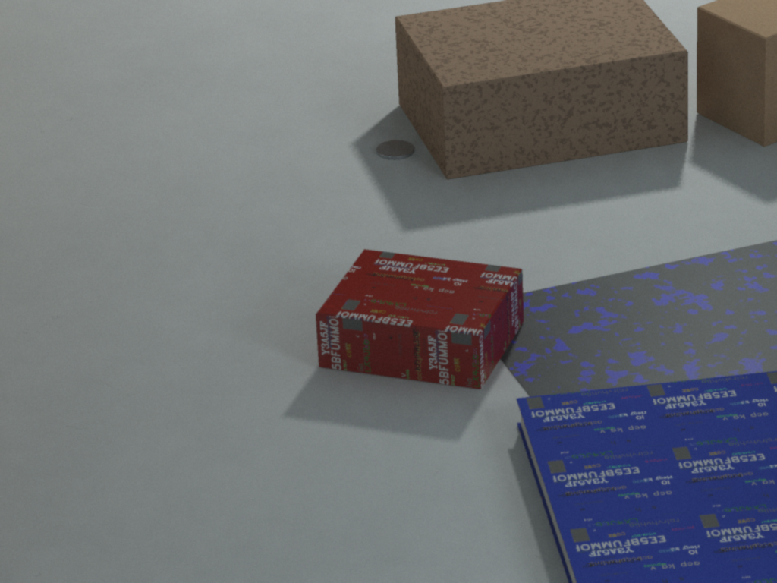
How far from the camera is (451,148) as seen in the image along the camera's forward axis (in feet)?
5.48

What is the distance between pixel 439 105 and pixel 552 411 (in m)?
0.28

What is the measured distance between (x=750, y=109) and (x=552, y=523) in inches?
15.65

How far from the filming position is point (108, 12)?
1.90m

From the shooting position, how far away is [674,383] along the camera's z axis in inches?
57.06

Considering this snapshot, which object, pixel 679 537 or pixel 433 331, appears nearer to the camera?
pixel 679 537

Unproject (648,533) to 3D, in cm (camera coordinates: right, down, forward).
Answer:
(11.1, 10.3, 134.0)

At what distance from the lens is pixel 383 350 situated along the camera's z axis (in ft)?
4.88

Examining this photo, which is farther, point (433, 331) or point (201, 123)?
point (201, 123)

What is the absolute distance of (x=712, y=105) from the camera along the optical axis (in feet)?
5.65

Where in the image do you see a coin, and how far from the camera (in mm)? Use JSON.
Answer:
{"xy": [395, 149], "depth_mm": 1708}

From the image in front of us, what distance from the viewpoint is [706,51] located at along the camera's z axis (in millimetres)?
1710

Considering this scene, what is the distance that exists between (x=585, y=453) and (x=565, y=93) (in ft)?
1.07

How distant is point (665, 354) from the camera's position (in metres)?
1.50

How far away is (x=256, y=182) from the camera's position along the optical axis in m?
1.69

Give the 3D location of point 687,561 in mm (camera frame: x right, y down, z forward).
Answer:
(126, 114, 1319)

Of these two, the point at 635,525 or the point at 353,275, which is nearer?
the point at 635,525

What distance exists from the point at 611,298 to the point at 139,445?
258 mm
